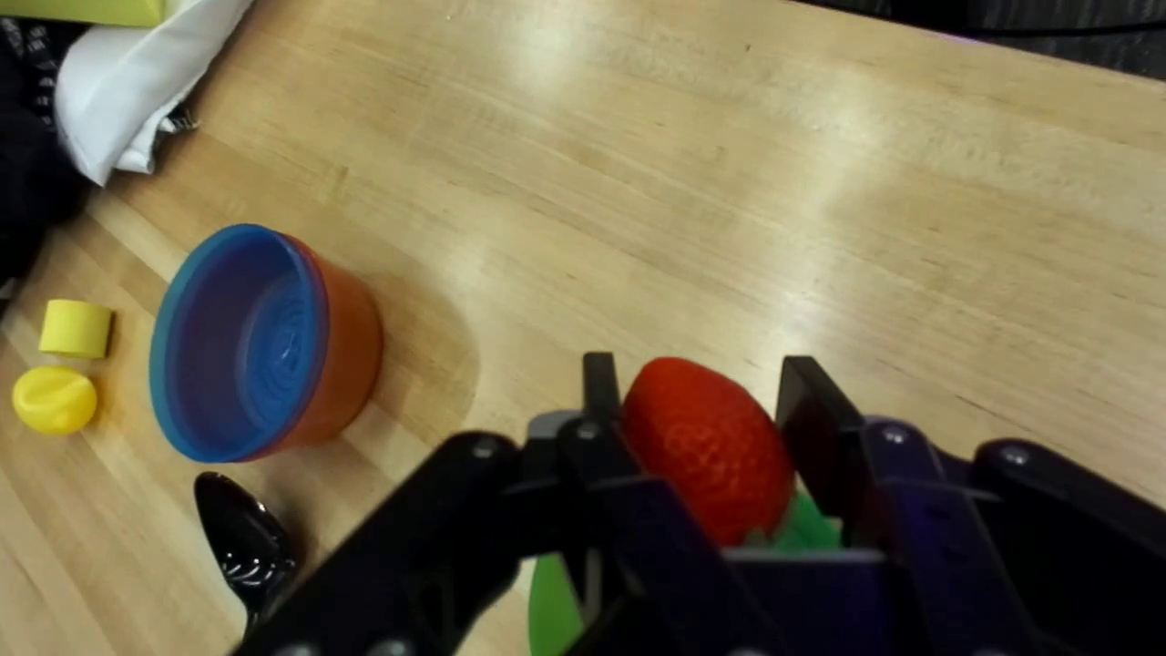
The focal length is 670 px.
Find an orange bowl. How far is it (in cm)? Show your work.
Position in the image: (351, 355)
Opposite edges: (311, 445), (343, 268)
Span in the image = sqrt((343 - 311)**2 + (445 - 268)**2) = 180 px
Physical span ~ 9.3 cm
Distance = focal length * physical span / span in the image = 670 * 9.3 / 180 = 34.6 cm
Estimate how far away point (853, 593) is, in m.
0.09
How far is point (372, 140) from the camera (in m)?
0.40
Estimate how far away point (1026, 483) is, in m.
0.11
